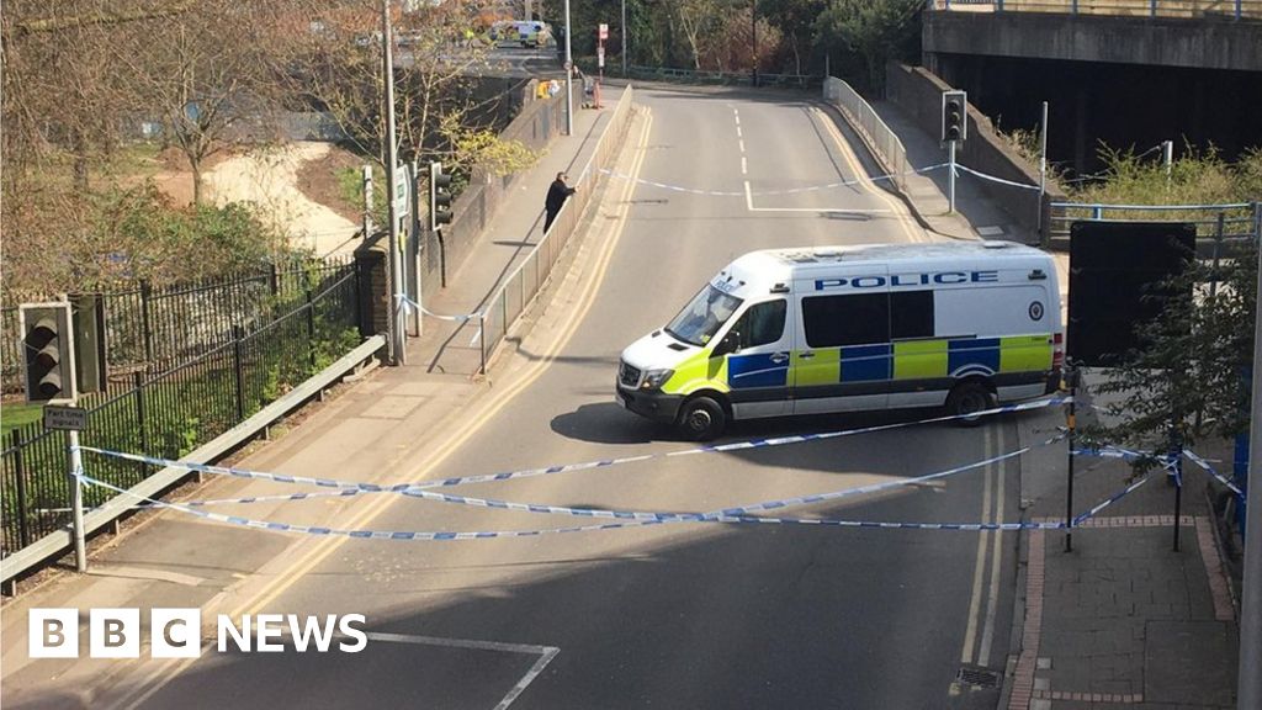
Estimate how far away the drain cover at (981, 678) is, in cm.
1148.4
